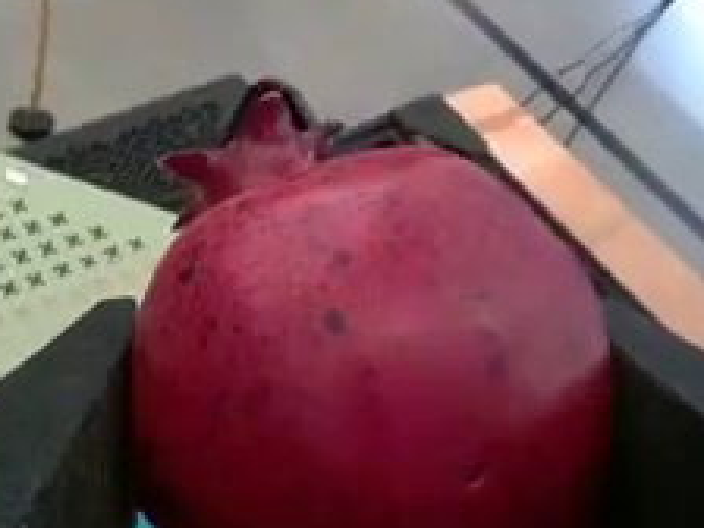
At which pixel can you see a small crown, and how far away, in metres? Answer: (256, 146), 0.11 m
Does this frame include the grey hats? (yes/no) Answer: no
